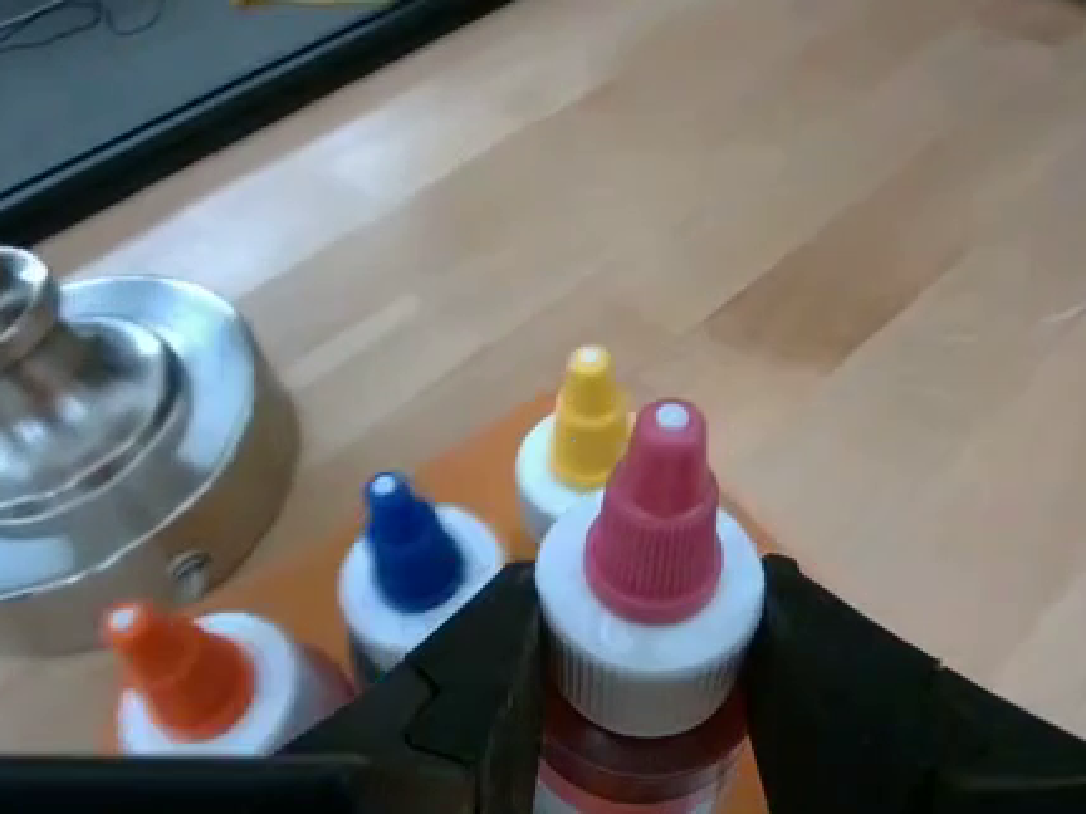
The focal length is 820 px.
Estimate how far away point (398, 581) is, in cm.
12.3
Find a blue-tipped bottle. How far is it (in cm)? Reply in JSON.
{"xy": [426, 556], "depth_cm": 12.1}
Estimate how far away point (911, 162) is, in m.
0.358
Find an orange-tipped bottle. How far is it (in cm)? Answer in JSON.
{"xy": [230, 689], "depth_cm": 11.5}
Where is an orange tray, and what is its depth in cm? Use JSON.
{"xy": [287, 591], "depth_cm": 24.2}
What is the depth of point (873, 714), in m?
0.065
